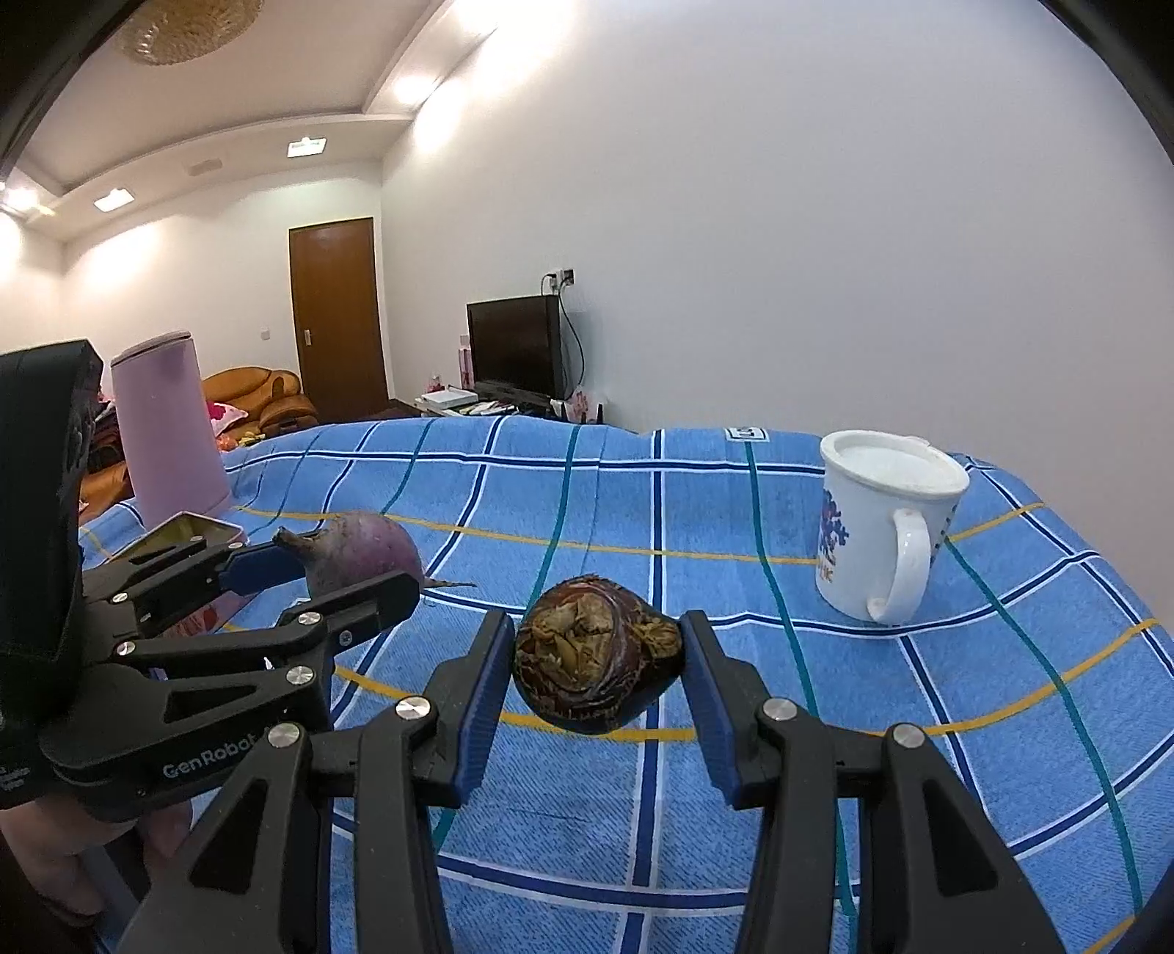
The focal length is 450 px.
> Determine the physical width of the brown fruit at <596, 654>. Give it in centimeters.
4.0 centimeters
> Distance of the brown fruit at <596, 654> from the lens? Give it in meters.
0.103 meters
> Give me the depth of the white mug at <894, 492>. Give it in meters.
0.194 meters
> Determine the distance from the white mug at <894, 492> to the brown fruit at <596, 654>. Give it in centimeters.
18.4 centimeters
